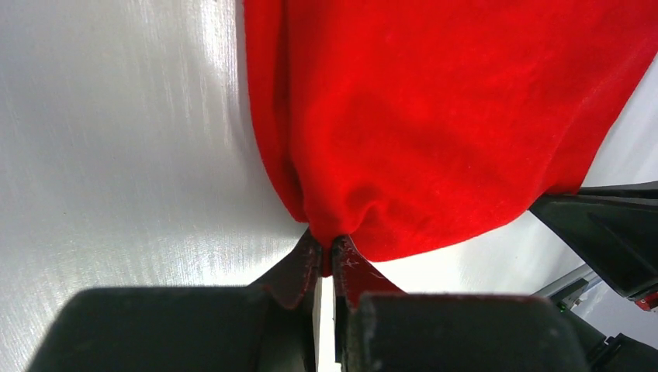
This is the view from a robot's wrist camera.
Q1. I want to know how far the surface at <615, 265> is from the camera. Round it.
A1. Close to 21 cm.

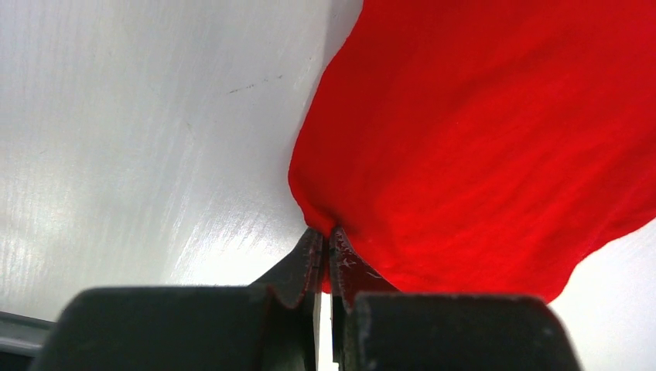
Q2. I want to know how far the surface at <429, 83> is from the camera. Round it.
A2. Close to 12 cm.

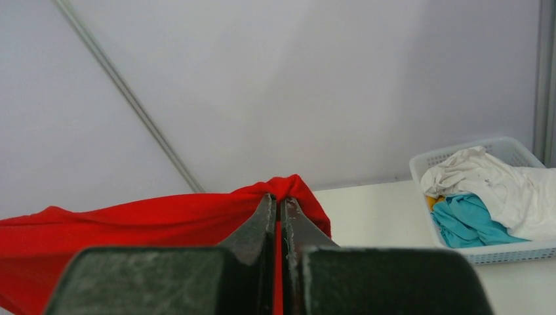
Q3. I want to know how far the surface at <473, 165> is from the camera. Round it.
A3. Close to 66 cm.

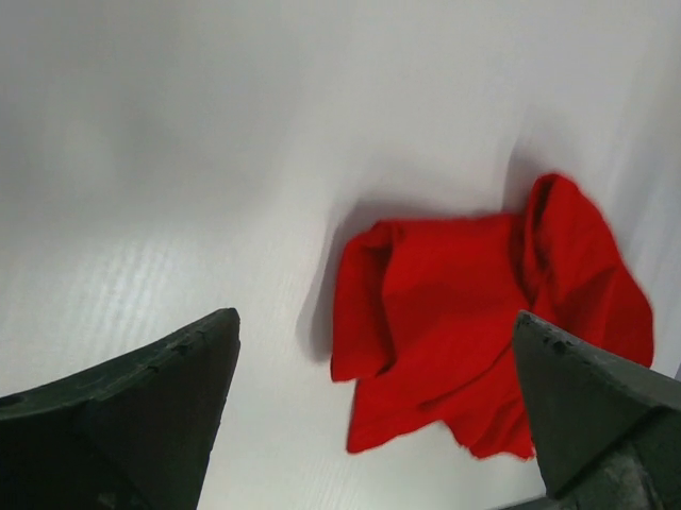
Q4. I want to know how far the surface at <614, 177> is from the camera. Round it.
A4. Close to 41 cm.

